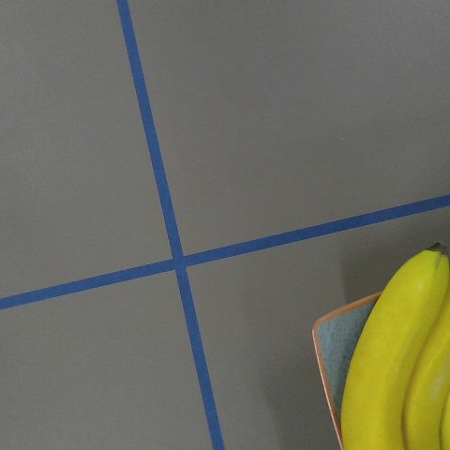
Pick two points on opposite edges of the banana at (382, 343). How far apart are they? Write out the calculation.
Real size ~ 4.0 cm
Edge pixels: (359, 337), (417, 353)
Size in the image = sqrt((417 - 359)**2 + (353 - 337)**2) = 60 px
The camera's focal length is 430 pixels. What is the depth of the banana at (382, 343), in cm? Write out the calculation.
Distance from the camera = focal length * real size / size in the image = 430 * 4.0 / 60 = 28.7 cm
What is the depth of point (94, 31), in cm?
40.7
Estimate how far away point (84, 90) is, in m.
0.40
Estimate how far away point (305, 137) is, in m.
0.40
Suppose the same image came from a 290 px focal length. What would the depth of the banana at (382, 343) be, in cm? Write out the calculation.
Distance from the camera = focal length * real size / size in the image = 290 * 4.0 / 60 = 19.3 cm
